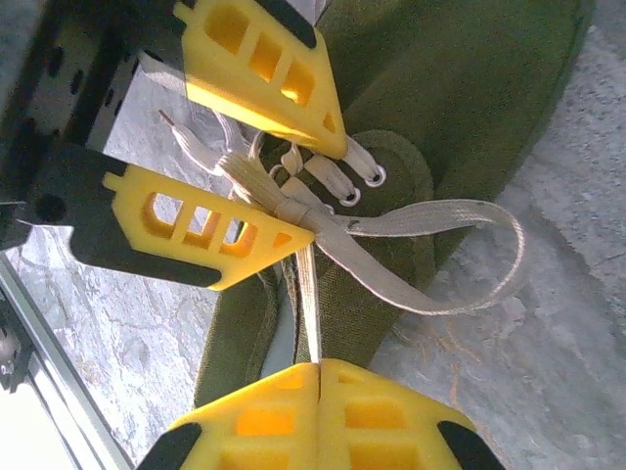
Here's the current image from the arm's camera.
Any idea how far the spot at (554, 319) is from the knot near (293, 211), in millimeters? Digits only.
103
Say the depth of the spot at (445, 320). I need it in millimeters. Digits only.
160
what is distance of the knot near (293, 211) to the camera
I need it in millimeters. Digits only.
129
